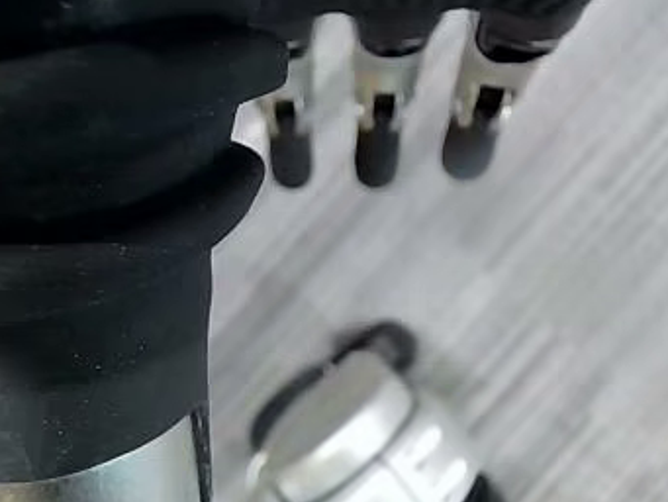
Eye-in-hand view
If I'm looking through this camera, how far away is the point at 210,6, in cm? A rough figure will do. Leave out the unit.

6

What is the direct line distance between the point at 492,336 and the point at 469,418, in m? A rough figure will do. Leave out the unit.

0.08

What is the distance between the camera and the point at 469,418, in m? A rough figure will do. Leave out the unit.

0.58

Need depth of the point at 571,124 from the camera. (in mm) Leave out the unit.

589

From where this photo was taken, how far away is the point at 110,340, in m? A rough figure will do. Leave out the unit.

0.07

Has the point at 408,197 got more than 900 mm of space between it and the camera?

No

